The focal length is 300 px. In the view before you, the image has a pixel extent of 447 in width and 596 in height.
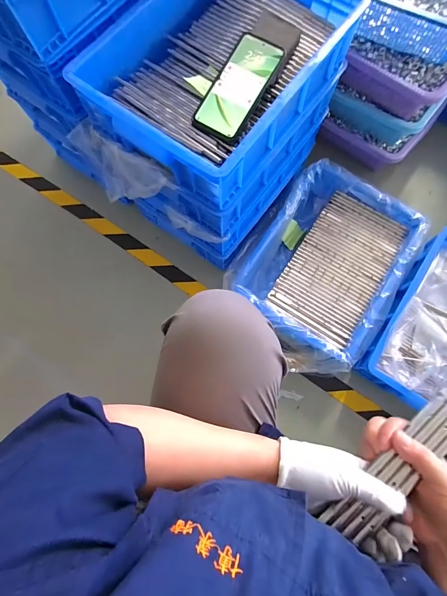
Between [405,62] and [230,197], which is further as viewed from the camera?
[405,62]

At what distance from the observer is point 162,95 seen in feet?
1.596

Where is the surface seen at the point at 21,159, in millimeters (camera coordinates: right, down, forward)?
(-598, -408, 900)

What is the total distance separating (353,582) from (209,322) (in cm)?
23.9

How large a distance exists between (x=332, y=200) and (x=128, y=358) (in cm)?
66.7

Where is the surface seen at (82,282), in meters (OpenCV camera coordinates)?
(-0.355, -0.039, 0.765)

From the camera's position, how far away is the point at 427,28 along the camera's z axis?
0.599m

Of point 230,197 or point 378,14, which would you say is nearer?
point 230,197

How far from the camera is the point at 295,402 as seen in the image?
729mm

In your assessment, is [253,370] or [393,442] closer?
[393,442]

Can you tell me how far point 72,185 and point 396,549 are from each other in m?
1.033

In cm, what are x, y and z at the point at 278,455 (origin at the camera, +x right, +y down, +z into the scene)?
(5.3, 15.2, 29.4)

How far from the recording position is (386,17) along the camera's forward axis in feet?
2.000

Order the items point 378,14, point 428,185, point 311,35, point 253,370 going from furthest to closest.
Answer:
point 428,185 > point 378,14 > point 311,35 > point 253,370

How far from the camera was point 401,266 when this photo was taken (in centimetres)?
70.2

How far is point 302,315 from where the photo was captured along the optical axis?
0.715 meters

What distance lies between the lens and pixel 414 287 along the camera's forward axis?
27.09 inches

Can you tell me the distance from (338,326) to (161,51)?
64.0cm

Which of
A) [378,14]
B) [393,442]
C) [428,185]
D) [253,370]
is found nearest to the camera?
[393,442]

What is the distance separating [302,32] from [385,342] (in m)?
0.594

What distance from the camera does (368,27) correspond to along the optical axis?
2.037 feet

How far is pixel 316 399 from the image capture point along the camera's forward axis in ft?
2.416

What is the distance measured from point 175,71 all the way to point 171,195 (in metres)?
0.198
